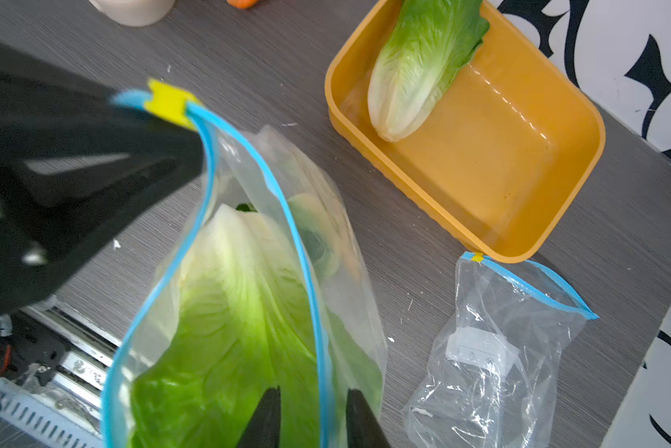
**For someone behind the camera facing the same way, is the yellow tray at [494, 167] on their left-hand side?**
No

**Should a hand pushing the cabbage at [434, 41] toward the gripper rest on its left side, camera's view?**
No

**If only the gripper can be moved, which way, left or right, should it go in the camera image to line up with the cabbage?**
Right

